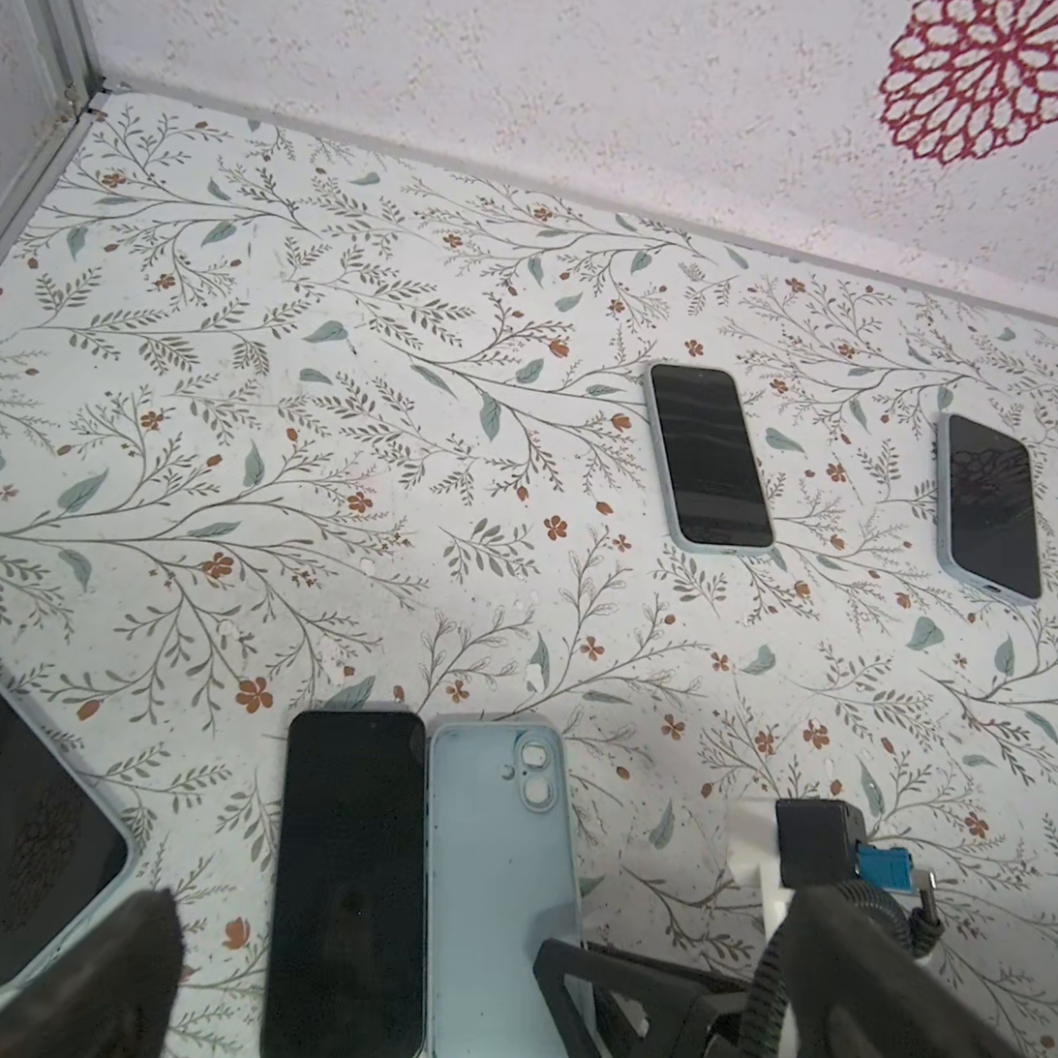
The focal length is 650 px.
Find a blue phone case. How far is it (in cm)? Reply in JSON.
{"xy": [501, 864], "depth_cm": 33.3}
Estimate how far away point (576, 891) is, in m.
0.333
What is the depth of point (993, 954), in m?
0.357
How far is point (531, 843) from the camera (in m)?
0.339
